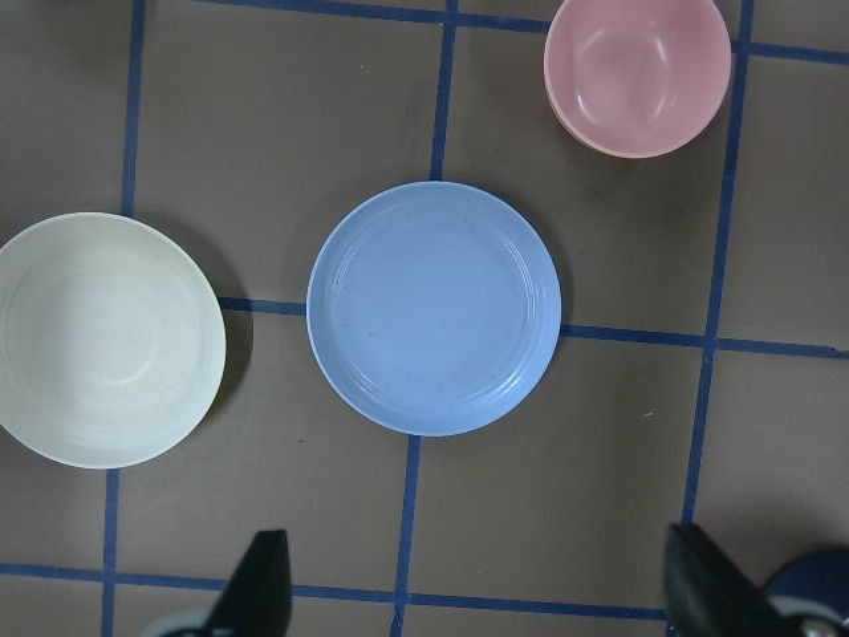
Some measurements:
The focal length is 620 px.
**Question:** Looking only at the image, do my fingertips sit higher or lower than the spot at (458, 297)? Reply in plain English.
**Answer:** In the image, the fingertips appear lower than the spot at (458, 297).

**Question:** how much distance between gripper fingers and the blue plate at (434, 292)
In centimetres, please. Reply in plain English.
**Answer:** The blue plate at (434, 292) lies roughly 35.3 cm from the fingertips.

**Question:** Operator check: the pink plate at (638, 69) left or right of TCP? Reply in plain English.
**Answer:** The pink plate at (638, 69) lies to the gripper's right.

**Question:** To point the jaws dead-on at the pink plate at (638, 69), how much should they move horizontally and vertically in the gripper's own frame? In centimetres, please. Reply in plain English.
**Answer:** To line the gripper up with the pink plate at (638, 69) in its own frame, it should move 15.4 cm to the right and 21.7 cm up.

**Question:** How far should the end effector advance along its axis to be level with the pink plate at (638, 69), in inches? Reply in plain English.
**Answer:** The axial distance from the jaws to the pink plate at (638, 69) is 13.9 in.

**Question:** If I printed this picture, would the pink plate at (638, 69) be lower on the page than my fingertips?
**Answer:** No.

